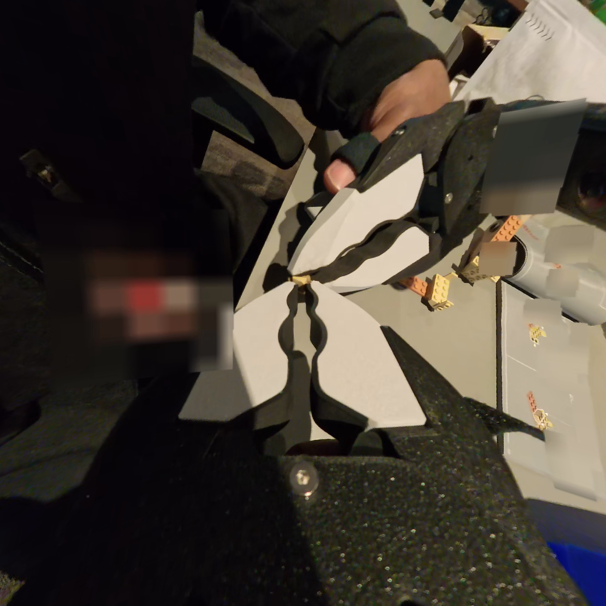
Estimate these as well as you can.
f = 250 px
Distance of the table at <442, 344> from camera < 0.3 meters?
Yes.

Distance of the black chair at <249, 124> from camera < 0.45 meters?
Yes.

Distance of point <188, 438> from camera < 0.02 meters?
No.

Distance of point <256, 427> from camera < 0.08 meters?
Yes.

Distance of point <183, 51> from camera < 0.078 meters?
No.

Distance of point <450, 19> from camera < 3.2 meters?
Yes.

